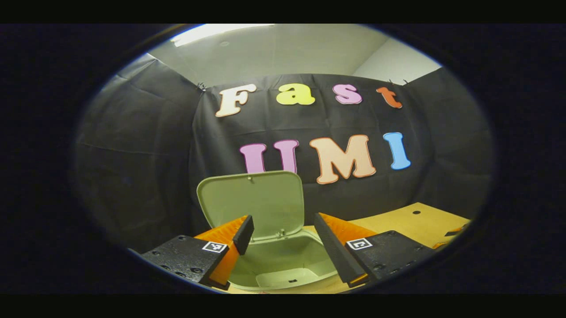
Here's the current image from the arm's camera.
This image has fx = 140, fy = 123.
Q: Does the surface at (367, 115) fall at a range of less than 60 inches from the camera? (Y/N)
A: Y
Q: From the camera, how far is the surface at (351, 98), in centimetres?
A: 74.0
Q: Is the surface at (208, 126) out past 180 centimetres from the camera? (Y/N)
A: N
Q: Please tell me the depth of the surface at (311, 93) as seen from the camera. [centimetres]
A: 79.3
